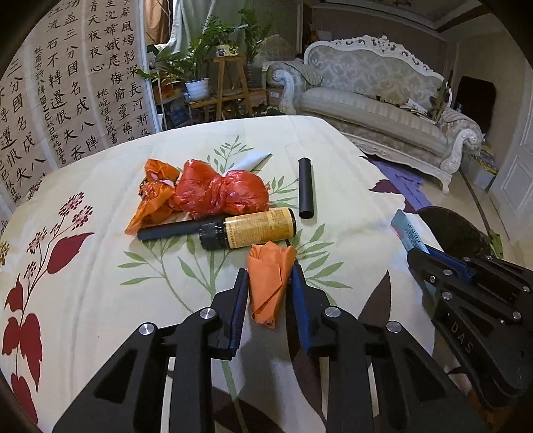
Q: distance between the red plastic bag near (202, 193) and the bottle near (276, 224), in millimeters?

63 mm

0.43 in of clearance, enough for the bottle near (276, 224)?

no

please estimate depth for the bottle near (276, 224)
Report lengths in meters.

0.148 m

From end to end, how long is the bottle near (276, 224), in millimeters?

72 mm

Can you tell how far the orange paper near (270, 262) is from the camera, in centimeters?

12.2 cm

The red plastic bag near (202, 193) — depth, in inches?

6.1 in

